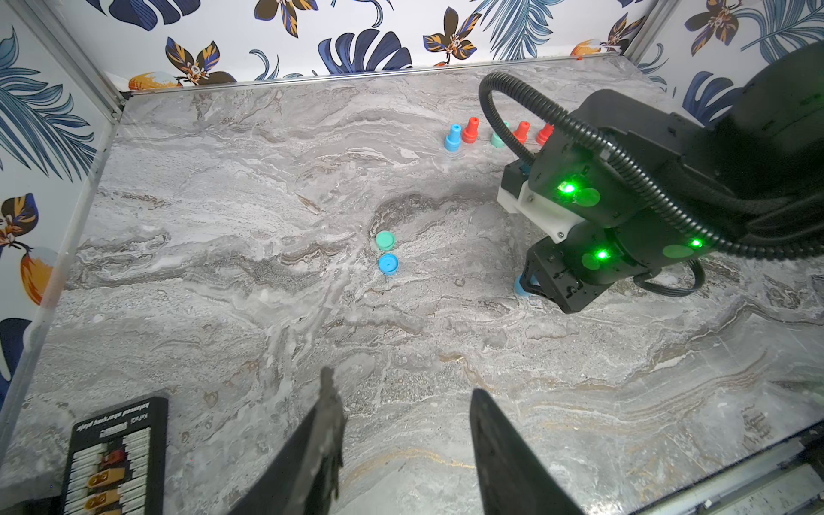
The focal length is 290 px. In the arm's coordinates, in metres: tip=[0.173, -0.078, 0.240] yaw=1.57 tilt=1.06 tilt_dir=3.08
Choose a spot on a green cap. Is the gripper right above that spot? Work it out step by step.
Green cap: at (384, 238)
Where the gripper would land: (384, 433)
Offset right in the picture ≈ -0.007 m
Offset up in the picture ≈ 0.217 m
Picture right, in the arm's axes = (cos(yaw), sin(yaw)) = (cos(1.57), sin(1.57)) = (0.001, 1.000)
Picture up, in the arm's axes = (-sin(yaw), cos(yaw)) = (-1.000, 0.001)
Move = offset right * picture right + offset up * picture up = -0.007 * (0.001, 1.000) + 0.217 * (-1.000, 0.001) = (-0.217, -0.007) m
New position = tip + move = (0.173, -0.078) + (-0.217, -0.007) = (-0.044, -0.085) m
Length of the move = sqrt((-0.217)^2 + (-0.007)^2) = 0.217 m
Lined up (within 0.02 m)? 0.217 >= 0.02, so no
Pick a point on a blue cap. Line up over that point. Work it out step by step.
Blue cap: at (387, 263)
Where the gripper would land: (384, 433)
Offset right in the picture ≈ -0.002 m
Offset up in the picture ≈ 0.178 m
Picture right, in the arm's axes = (cos(yaw), sin(yaw)) = (cos(1.57), sin(1.57)) = (0.001, 1.000)
Picture up, in the arm's axes = (-sin(yaw), cos(yaw)) = (-1.000, 0.001)
Move = offset right * picture right + offset up * picture up = -0.002 * (0.001, 1.000) + 0.178 * (-1.000, 0.001) = (-0.178, -0.002) m
New position = tip + move = (0.173, -0.078) + (-0.178, -0.002) = (-0.005, -0.080) m
Length of the move = sqrt((-0.178)^2 + (-0.002)^2) = 0.178 m
Already lined up (within 0.02 m)? 0.178 >= 0.02, so no
